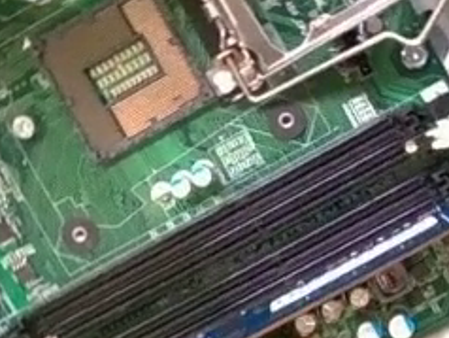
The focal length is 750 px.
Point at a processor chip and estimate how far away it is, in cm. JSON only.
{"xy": [123, 76], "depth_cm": 23.0}
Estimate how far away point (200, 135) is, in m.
0.23
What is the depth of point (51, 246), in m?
0.24
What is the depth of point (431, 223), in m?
0.21
